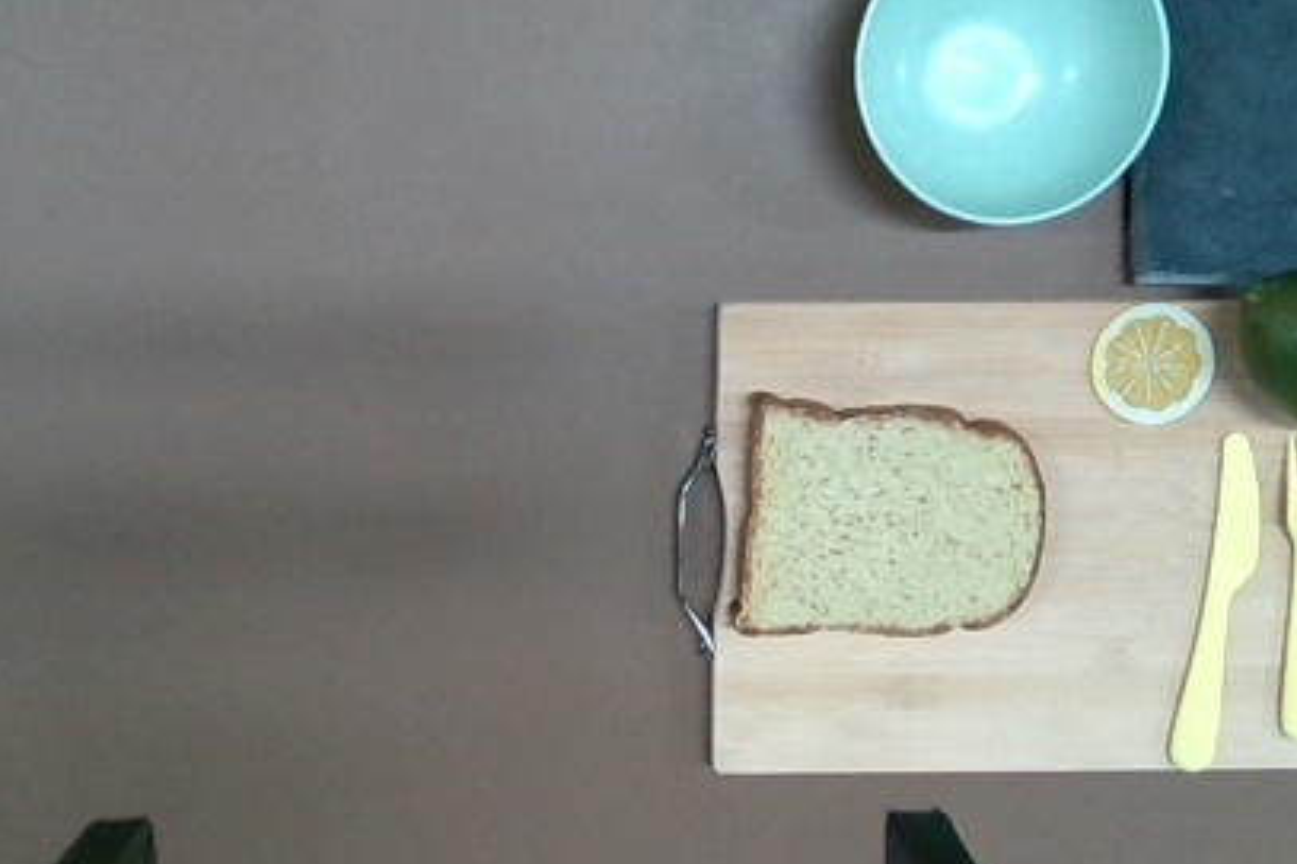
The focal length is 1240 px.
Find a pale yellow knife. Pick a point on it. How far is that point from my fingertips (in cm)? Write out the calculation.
Where the fingertips would meet: at (524, 833), depth ~ 16.4 cm
Pale yellow knife: at (1196, 722), depth ~ 61.2 cm
Ahead = object depth - fingertip depth = 61.2 - 16.4 = 44.8 cm
Right of the fingertips ~ 30.6 cm
Down from the fingertips ~ 10.9 cm
Total distance = sqrt(ahead**2 + right**2 + down**2) = sqrt(44.8**2 + 30.6**2 + 10.9**2) = 55.3 cm
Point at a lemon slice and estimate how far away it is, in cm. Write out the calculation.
Pixel: (1155, 355)
Opposite edges: (1091, 363), (1215, 363)
Size in pixels = 1215 - 1091 = 124 px
True size ~ 5.9 cm
Depth = focal length * true size / size in pixels = 1240 * 5.9 / 124 = 59.0 cm
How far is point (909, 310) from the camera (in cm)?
58.0
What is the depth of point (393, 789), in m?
0.628
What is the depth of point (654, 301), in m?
0.587
